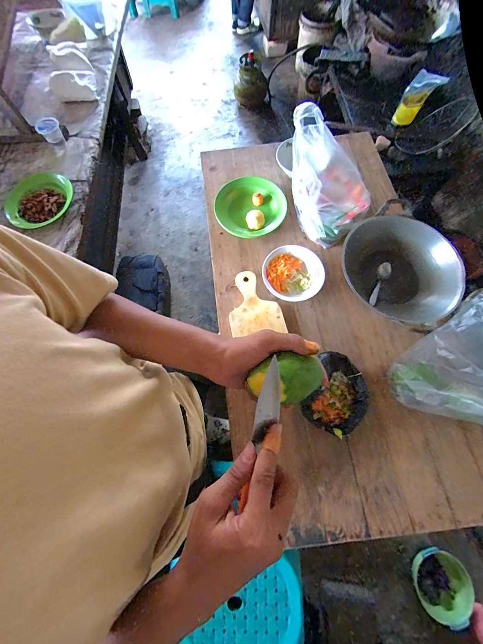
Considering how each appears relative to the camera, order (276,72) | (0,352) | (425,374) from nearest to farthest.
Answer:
(0,352) → (425,374) → (276,72)

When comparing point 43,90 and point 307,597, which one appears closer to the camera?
point 43,90

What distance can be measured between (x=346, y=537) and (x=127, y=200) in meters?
1.908

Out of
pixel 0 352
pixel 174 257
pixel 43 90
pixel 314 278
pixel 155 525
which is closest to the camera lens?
pixel 0 352

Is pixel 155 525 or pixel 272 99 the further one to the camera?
pixel 272 99

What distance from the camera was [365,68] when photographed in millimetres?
1297

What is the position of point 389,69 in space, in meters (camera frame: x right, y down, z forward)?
(0.761, -1.314, 1.243)

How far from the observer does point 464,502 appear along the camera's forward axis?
619 mm

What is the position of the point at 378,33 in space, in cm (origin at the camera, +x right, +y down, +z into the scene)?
(71.6, -152.5, 123.5)

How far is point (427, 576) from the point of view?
126.0 cm

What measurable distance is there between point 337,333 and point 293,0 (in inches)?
97.72

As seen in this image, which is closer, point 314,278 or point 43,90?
point 314,278

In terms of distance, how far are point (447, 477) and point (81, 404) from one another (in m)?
0.742

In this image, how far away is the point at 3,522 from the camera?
147 millimetres

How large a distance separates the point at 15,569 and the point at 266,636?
789 millimetres

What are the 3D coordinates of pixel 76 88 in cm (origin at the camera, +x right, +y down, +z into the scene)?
(-67.3, -96.0, 94.0)

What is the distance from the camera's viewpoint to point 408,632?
118.9 cm

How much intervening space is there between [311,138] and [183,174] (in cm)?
147.8

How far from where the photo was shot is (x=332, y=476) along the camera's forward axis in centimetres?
63.3

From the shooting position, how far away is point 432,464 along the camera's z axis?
25.05 inches

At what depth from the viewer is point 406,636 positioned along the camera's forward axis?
3.876 ft

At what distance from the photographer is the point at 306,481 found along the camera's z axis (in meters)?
0.633

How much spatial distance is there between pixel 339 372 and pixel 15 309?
606 mm
